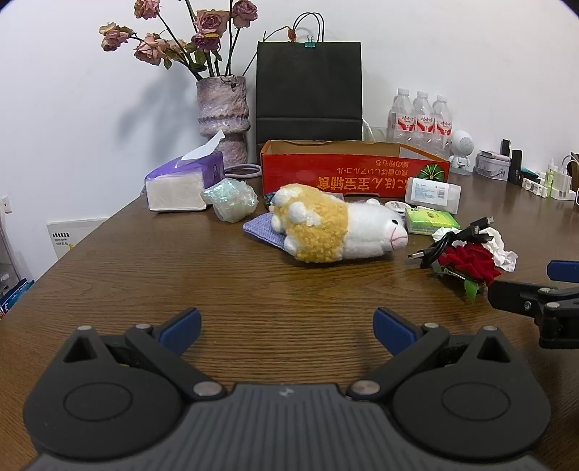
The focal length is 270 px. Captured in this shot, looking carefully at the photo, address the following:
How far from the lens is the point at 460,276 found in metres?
0.20

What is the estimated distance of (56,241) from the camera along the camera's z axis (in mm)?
873

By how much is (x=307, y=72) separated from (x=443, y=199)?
436 mm

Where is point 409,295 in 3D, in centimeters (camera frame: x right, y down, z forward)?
(10.1, 4.3, 20.7)

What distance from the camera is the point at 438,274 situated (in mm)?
226

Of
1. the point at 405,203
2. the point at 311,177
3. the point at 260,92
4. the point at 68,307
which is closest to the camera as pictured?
the point at 68,307

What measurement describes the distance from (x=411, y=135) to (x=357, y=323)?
0.66m

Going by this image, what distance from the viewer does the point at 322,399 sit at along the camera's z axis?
2.15 inches

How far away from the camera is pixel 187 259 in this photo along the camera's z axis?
0.27 m

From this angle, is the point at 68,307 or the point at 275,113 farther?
the point at 275,113

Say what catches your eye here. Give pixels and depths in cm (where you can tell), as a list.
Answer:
- red cardboard box (347, 174): 41.1 cm
- black paper bag (309, 90): 56.3 cm
- clear plastic case (434, 193)
- yellow-and-white plush sheep (333, 232): 22.0 cm
- green tissue pack (430, 219): 29.5 cm
- purple tissue box (184, 183): 36.9 cm

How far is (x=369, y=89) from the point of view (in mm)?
646

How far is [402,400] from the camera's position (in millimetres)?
51

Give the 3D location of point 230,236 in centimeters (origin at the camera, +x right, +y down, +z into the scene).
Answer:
(-6.6, -0.8, 31.0)

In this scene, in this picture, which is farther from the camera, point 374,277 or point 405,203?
point 405,203

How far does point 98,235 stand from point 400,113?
73.9 centimetres

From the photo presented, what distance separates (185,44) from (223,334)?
2.234 feet

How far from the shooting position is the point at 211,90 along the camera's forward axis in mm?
546
